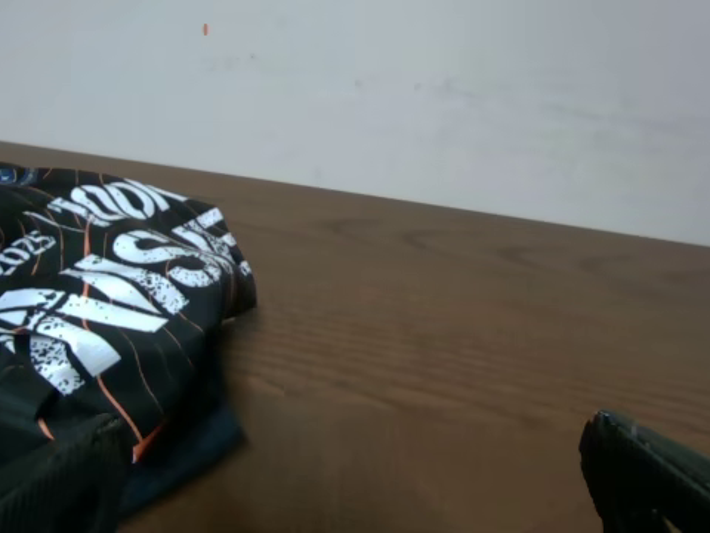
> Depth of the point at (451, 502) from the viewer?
Looks like 10.5in.
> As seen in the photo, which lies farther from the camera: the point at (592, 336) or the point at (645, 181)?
the point at (645, 181)
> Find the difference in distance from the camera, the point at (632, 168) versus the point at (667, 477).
It's 20.0in deeper.
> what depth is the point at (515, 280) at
Maybe 19.1in.
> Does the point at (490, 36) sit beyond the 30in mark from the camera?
nope
